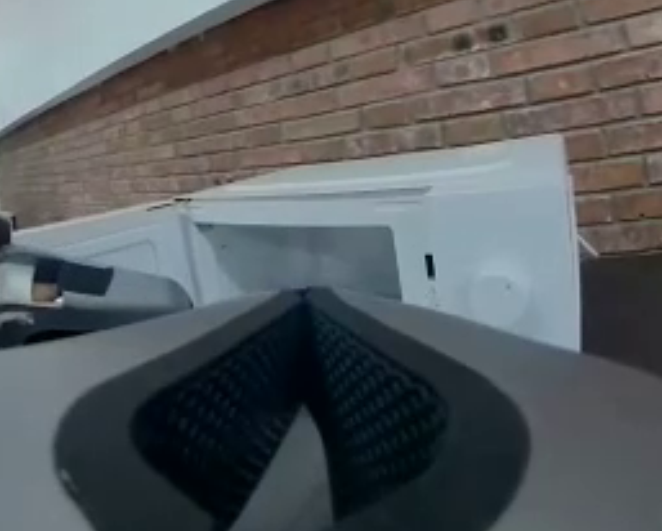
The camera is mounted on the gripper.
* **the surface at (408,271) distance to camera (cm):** 34
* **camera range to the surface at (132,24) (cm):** 99
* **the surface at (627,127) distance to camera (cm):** 56
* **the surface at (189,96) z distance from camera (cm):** 112
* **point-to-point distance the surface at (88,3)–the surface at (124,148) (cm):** 62
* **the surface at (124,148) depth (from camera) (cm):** 145
